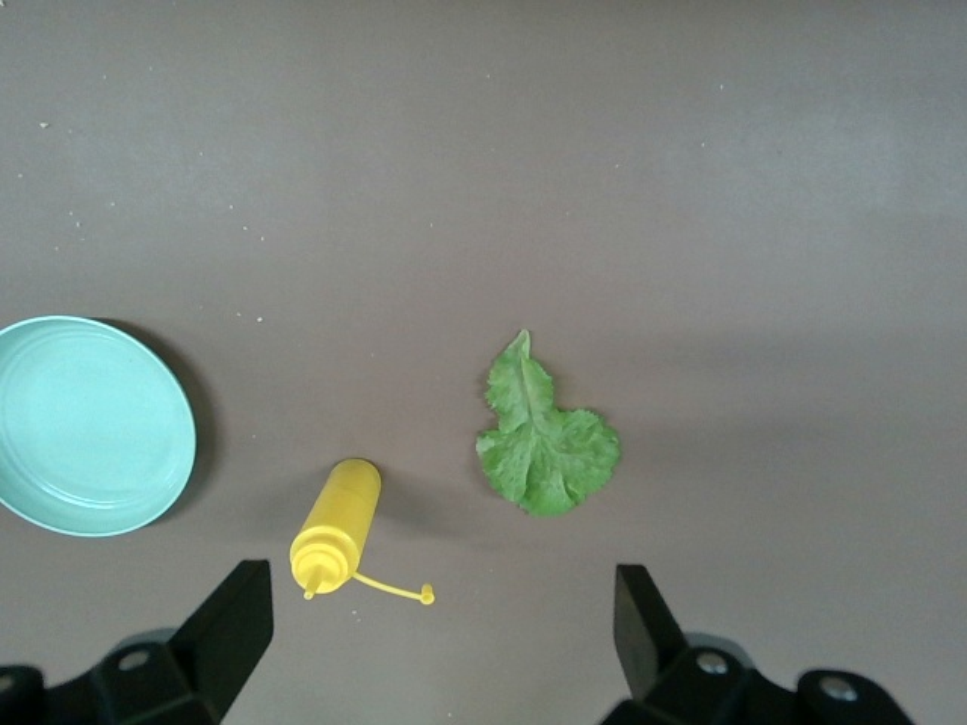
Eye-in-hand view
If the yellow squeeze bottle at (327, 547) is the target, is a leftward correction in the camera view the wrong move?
no

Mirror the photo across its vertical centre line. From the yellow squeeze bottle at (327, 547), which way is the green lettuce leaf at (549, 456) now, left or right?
left

